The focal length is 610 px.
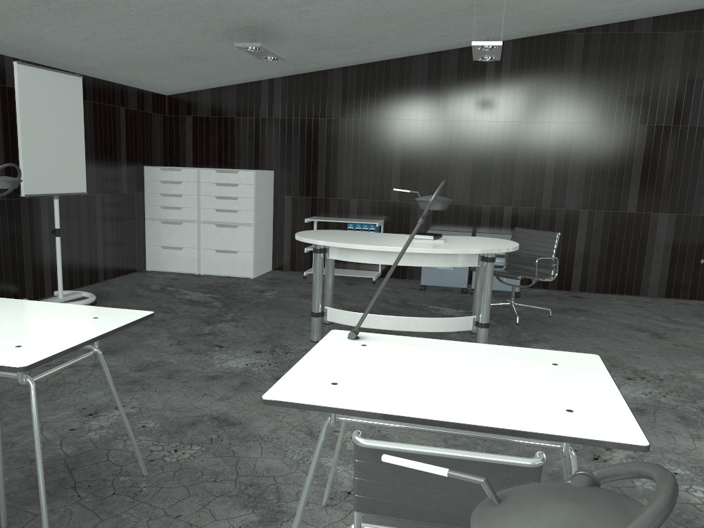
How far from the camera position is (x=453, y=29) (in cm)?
558

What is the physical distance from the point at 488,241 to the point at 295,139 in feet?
10.7

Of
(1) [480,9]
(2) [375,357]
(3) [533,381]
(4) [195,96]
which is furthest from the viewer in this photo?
(4) [195,96]

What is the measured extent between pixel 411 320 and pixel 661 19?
14.1 ft

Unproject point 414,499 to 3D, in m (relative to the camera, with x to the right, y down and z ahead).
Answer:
(0.13, 0.50, 1.30)

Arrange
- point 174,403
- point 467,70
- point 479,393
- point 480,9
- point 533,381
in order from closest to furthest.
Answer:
point 479,393
point 533,381
point 174,403
point 480,9
point 467,70

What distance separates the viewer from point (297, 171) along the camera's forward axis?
6944mm

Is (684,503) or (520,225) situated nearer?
(684,503)

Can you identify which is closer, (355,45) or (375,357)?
(375,357)

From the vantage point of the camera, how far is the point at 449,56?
6.44 metres

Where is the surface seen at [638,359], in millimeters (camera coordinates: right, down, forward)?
(1958, 656, 4169)

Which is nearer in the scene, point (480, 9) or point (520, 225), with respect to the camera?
point (480, 9)

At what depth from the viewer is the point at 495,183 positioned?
256 inches

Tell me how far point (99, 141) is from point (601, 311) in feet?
16.6

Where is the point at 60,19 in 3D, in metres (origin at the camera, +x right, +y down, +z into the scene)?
(-1.95, -1.63, 4.07)

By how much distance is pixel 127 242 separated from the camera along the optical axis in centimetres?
654

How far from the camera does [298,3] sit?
4317 mm

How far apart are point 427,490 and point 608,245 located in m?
5.71

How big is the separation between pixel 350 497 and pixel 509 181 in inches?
190

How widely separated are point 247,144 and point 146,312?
16.3ft

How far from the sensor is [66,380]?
3399 mm

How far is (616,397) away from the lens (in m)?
1.61

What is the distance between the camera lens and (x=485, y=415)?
4.78ft
